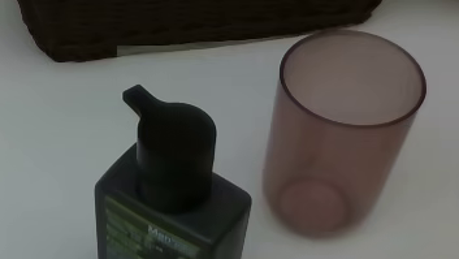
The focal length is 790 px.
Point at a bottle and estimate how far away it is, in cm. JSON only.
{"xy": [172, 220], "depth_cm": 32.4}
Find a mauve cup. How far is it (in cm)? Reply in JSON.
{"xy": [354, 90], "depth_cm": 40.8}
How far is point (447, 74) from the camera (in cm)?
52.2
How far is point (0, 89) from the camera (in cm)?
52.7
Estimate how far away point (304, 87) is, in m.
0.405
